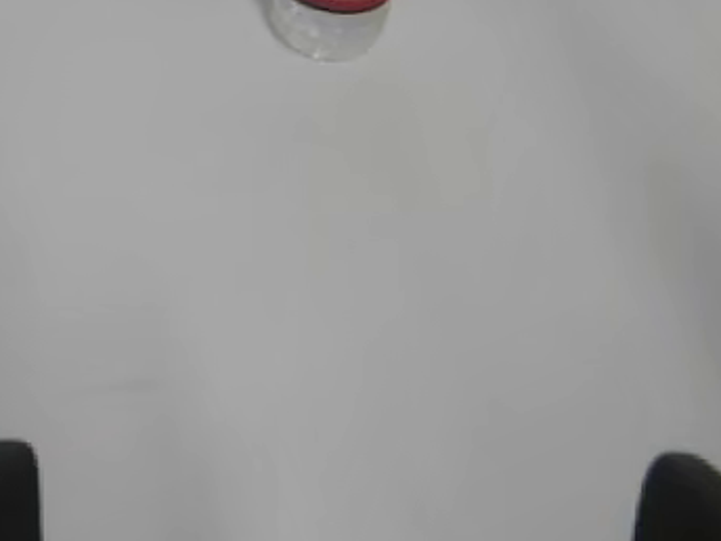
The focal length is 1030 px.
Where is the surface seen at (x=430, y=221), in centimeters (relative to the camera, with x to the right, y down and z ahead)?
(3.3, -2.3, 48.0)

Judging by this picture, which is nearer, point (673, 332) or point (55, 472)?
point (55, 472)

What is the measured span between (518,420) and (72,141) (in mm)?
242

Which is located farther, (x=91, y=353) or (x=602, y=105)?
(x=602, y=105)

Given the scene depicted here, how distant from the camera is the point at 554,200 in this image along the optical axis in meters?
0.500

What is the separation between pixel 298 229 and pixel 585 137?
6.58 inches

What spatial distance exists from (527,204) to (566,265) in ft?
0.128

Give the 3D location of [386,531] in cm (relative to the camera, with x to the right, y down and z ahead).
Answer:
(0.9, 9.4, 37.8)

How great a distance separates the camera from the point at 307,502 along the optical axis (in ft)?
1.249

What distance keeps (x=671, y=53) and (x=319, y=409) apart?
12.68 inches

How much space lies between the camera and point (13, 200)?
45.4cm

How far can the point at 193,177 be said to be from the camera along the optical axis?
1.569ft

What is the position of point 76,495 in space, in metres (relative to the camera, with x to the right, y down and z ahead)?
(-0.101, 0.080, 0.370)

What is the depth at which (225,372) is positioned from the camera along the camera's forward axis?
1.352 feet

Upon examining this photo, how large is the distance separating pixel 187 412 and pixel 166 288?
61 millimetres

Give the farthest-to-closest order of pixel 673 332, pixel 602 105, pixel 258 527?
pixel 602 105
pixel 673 332
pixel 258 527

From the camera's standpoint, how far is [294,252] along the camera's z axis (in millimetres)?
457

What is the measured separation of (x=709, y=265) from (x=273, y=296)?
0.205 m

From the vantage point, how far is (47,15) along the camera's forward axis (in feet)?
1.771

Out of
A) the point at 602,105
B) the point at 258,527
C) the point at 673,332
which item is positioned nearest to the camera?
the point at 258,527

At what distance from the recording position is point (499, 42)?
0.578 meters

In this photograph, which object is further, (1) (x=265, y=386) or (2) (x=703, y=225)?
(2) (x=703, y=225)

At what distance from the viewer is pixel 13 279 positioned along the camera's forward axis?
0.427 meters
